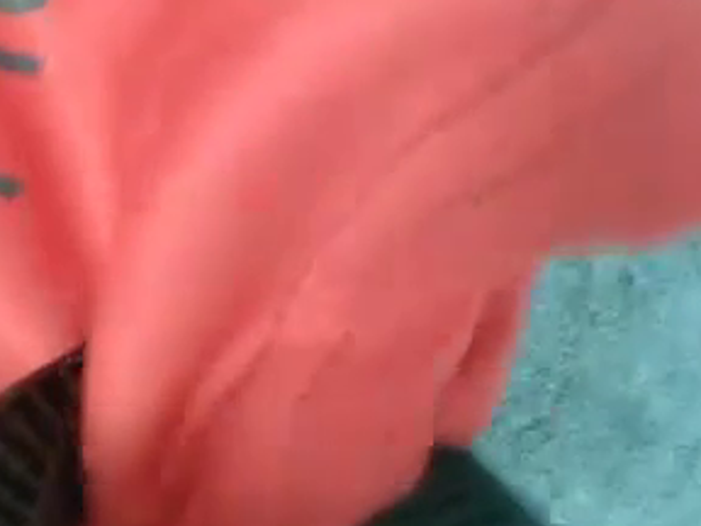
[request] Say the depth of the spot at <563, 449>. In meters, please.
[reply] 0.172
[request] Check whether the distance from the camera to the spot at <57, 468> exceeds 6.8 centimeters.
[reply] yes
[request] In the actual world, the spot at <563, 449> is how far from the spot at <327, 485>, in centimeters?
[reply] 7.3
